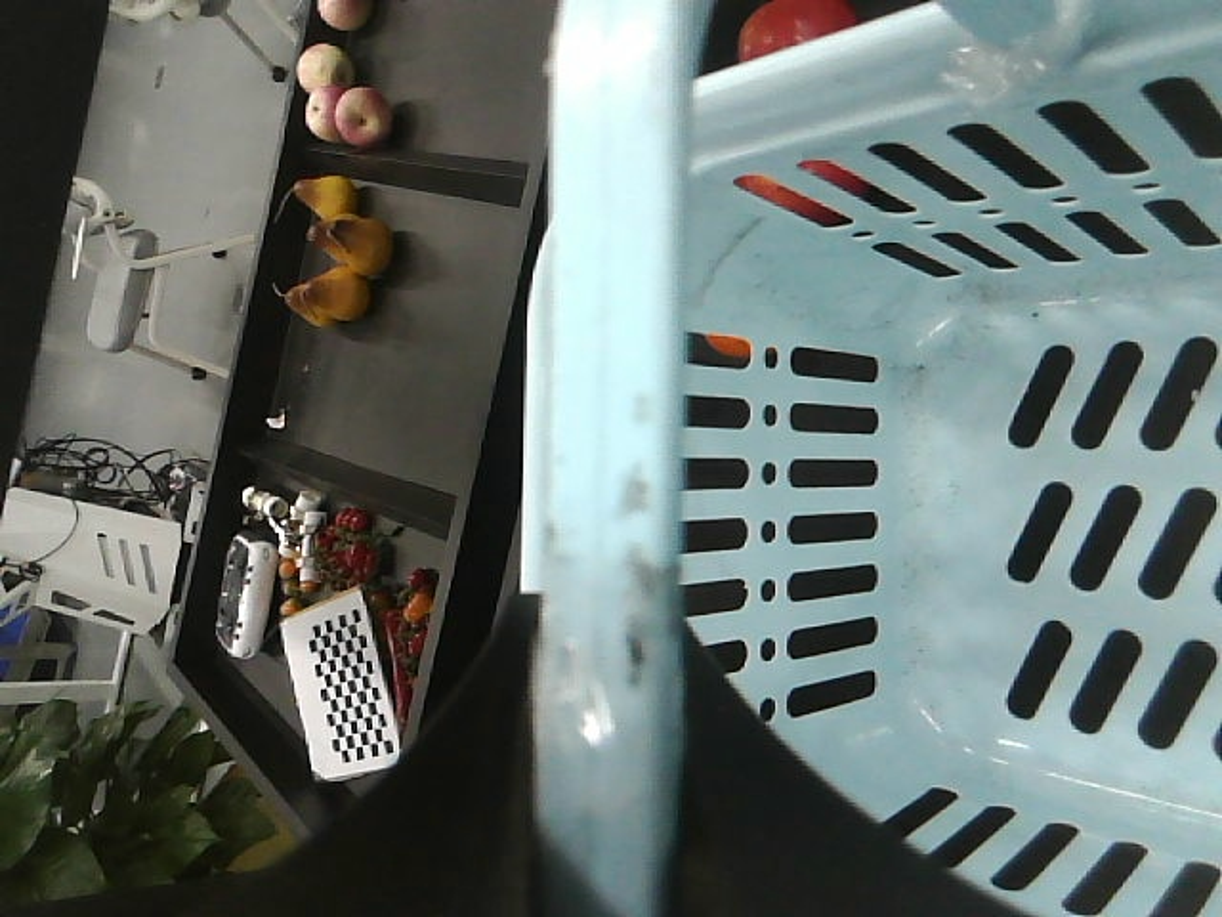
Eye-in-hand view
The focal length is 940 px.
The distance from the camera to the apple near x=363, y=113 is 1261 millimeters.
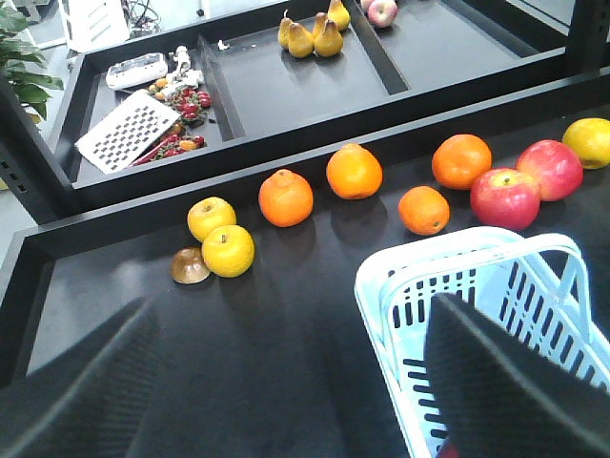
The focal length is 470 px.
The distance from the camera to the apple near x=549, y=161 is 683 millimeters.
